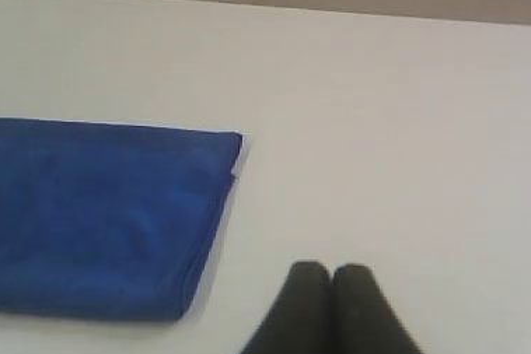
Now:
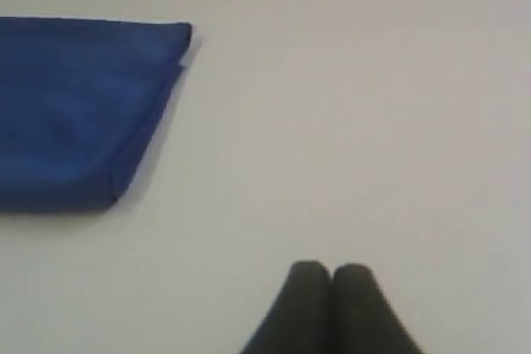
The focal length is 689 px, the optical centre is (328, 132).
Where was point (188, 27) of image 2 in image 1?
[239, 136]
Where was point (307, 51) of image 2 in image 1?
[341, 157]
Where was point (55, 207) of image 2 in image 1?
[135, 319]
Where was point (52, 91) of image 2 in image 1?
[127, 203]
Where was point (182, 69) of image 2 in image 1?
[234, 178]
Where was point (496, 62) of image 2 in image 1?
[507, 171]
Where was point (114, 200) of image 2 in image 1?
[181, 313]
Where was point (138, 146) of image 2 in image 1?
[200, 260]
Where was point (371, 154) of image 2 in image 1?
[395, 268]
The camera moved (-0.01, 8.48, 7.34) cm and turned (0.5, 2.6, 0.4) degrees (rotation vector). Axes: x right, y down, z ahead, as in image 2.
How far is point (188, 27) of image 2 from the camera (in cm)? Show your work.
In image 1: (239, 136)
Lens distortion: small
Without the rotation = (239, 136) rotated by (-0.5, -2.6, -0.4) degrees = (207, 143)
Disparity in y = 143 − 27 = 116 px
Pixels from centre = 143 − 132 = 11 px
Depth = (focal length × move down − pixels from centre × move ahead) / disparity = (689 × 8.48 − 11 × 7.34) / 116 = (5842.72 − 80.74) / 116 = 5761.98 / 116 = 49.7 cm
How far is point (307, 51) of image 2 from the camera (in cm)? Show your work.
In image 1: (341, 157)
Lens distortion: small
Without the rotation = (341, 157) rotated by (-0.5, -2.6, -0.4) degrees = (310, 163)
Disparity in y = 163 − 51 = 112 px
Pixels from centre = 163 − 132 = 31 px
Depth = (focal length × move down − pixels from centre × move ahead) / disparity = (689 × 8.48 − 31 × 7.34) / 112 = (5842.72 − 227.54) / 112 = 5615.18 / 112 = 50.1 cm
